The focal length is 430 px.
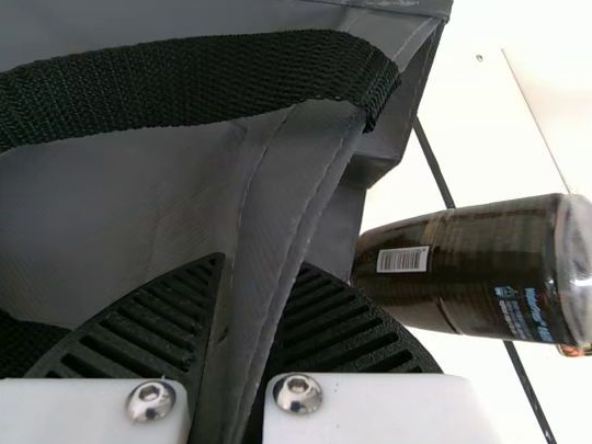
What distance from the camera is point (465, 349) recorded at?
1.595 feet

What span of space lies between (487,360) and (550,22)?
0.55 metres

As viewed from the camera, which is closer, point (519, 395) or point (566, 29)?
point (519, 395)

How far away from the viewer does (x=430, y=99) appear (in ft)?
2.00

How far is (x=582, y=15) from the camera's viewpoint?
0.66 m

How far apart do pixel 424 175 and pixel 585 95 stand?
1.106 feet

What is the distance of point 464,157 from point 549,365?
0.29m

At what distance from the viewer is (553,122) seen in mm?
715

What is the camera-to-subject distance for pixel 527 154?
0.69 meters

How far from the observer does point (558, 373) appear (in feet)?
1.82

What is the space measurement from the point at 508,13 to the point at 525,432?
0.57m

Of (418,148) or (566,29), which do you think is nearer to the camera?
(418,148)

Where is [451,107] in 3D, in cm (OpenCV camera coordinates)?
(22.3, -16.4, 62.7)

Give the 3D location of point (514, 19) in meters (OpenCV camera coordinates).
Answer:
(0.337, -0.313, 0.674)

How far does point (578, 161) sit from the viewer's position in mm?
697

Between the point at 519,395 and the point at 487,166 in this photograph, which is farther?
the point at 487,166

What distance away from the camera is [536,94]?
72.8 cm

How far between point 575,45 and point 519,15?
9.7cm

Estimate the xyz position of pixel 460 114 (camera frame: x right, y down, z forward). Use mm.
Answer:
(240, -156, 633)

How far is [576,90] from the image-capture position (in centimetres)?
68.1

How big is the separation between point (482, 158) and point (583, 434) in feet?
1.24
